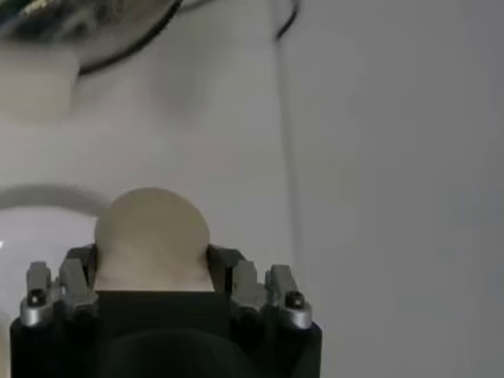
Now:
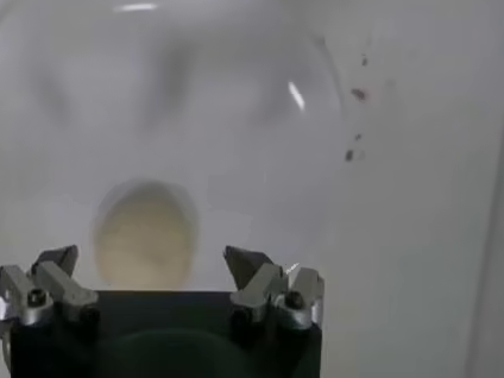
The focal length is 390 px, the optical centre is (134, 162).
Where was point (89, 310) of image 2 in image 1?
on the gripper
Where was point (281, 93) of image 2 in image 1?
hidden
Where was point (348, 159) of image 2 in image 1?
hidden
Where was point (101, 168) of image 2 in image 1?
out of view
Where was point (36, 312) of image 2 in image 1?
on the gripper
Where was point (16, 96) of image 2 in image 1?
out of view
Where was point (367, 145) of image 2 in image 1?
hidden
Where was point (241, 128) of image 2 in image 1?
hidden
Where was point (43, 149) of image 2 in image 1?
out of view
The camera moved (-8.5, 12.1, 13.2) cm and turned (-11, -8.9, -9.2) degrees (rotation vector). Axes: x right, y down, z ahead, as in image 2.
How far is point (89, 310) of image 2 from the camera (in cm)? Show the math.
Same point in image 1: it moves with the camera, so can't triangulate
Estimated depth ≈ 14.4 cm
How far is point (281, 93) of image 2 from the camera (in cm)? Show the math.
Same point in image 1: hidden, so can't triangulate
Estimated depth ≈ 32.5 cm
